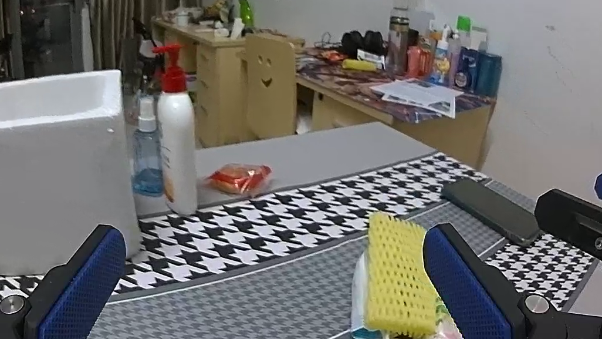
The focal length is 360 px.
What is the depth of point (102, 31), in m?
3.32
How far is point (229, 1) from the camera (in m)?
2.94
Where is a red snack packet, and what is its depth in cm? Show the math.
Pixel: (236, 177)
Endpoints: (208, 178), (266, 180)
Span in the image = sqrt((266 - 208)**2 + (180 - 178)**2) = 58 px
Real span ~ 7.8 cm
Distance from the camera = focal length * real span / span in the image = 360 * 7.8 / 58 = 48.4 cm
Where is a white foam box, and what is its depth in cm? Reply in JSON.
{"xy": [37, 161], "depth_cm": 25.3}
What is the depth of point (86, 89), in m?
0.39
